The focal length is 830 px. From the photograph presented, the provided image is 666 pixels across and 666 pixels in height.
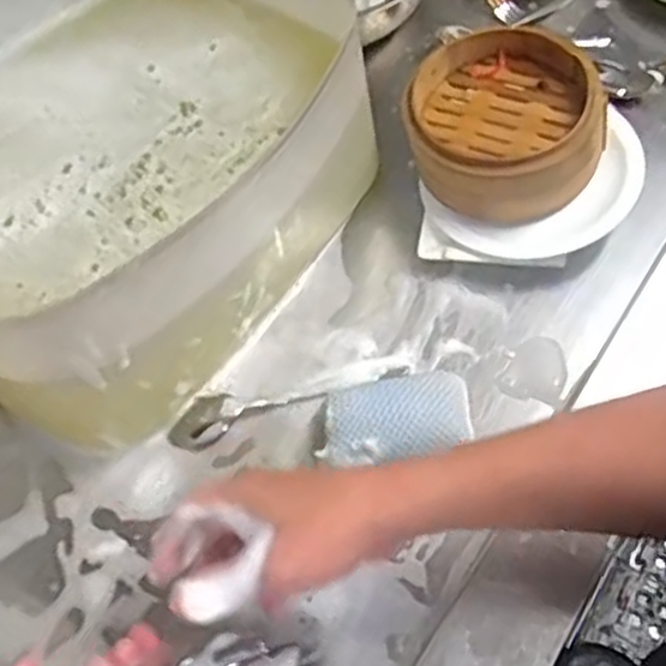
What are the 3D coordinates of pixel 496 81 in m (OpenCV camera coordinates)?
(0.142, -0.220, 0.690)

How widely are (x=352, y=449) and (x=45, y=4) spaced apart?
460 mm

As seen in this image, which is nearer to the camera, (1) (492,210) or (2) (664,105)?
(1) (492,210)

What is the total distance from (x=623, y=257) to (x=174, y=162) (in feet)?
1.210

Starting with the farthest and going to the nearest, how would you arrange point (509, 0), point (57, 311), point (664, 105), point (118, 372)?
point (509, 0)
point (664, 105)
point (118, 372)
point (57, 311)

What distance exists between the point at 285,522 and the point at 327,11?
1.335 ft

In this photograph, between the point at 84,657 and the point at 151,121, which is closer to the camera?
the point at 84,657

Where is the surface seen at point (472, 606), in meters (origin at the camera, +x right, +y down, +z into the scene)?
(0.089, 0.169, 0.530)

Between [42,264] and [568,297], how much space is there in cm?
38.7

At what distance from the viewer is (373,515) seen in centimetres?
44.9

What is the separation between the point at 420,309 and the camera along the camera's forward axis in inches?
26.44

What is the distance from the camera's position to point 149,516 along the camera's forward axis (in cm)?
62.2

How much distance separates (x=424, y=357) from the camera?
65.2cm

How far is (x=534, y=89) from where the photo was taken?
677 millimetres

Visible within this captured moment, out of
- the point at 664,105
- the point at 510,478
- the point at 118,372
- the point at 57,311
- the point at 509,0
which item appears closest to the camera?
the point at 510,478

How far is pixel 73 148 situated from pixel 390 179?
0.278m

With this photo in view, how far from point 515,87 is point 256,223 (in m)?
0.262

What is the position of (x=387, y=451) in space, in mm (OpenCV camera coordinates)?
(39, 80, 579)

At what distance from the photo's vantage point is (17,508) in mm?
650

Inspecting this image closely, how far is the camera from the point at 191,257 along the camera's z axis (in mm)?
533

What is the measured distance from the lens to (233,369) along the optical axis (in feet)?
2.210

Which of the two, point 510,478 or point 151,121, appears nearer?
point 510,478

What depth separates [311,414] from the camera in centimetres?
63.3
